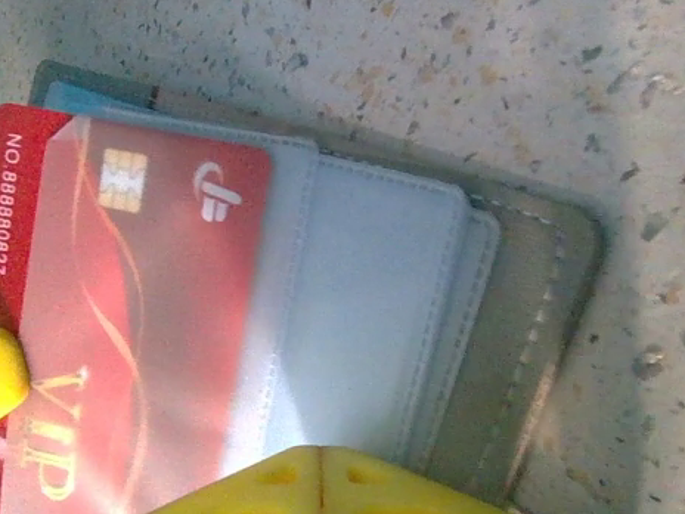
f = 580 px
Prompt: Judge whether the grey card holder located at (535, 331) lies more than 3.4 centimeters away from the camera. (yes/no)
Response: Yes.

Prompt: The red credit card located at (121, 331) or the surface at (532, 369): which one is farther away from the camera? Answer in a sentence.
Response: The red credit card located at (121, 331) is farther.

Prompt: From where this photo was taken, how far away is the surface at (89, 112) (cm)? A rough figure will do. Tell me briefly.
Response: About 11 centimeters from the camera.

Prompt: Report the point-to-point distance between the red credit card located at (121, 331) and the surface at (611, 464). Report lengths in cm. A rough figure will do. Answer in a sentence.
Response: I'd say 8 centimeters.

